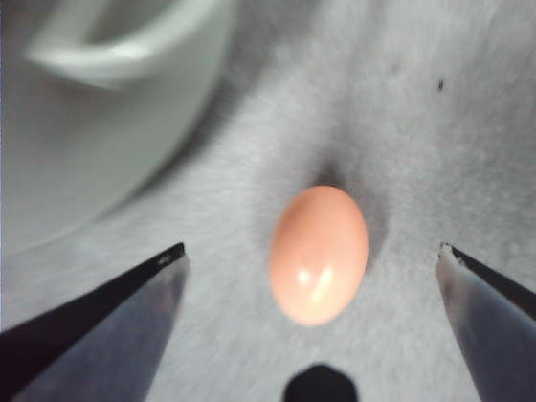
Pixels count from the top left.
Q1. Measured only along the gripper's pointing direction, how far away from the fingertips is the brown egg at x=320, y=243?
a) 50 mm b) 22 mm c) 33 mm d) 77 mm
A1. c)

